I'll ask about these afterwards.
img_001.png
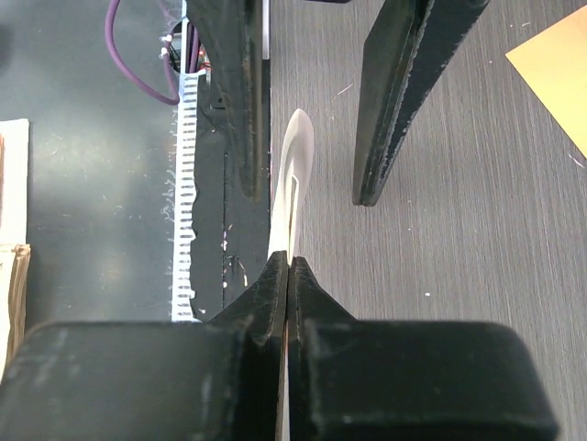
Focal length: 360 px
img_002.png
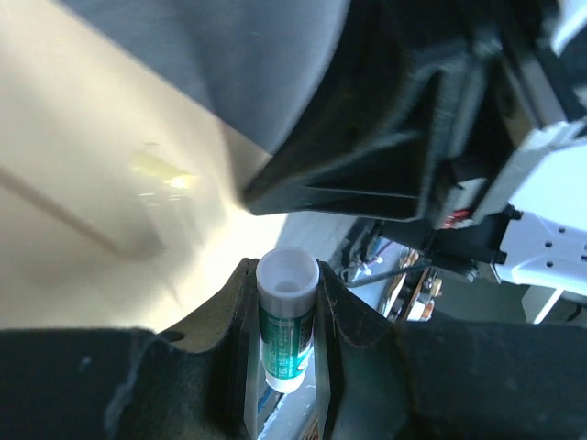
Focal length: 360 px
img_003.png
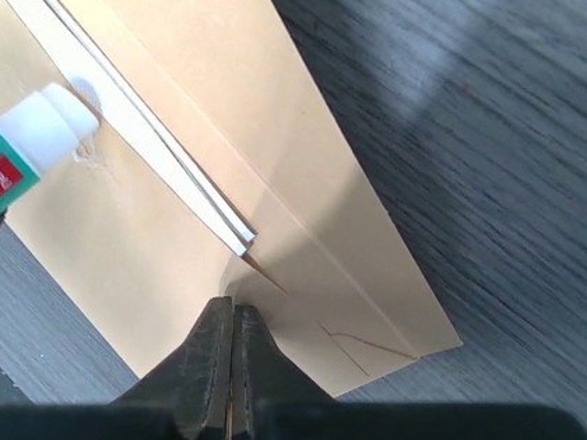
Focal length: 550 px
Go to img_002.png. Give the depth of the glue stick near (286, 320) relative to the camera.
0.116 metres.
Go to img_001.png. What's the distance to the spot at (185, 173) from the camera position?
0.479 metres.
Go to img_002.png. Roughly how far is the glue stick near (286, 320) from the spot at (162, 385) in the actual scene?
0.075 metres.
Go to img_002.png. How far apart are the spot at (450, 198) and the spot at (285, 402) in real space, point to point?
0.352 metres.
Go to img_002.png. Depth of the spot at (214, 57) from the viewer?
0.130 metres.
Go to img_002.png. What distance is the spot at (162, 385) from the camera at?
0.043 metres.
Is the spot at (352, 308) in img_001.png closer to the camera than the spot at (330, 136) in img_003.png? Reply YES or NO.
NO.
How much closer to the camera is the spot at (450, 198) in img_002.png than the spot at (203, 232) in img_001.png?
0.345 metres.
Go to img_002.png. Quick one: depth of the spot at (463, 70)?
0.075 metres.
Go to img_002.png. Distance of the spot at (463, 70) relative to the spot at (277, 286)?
0.075 metres.
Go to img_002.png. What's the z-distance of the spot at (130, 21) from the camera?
0.099 metres.
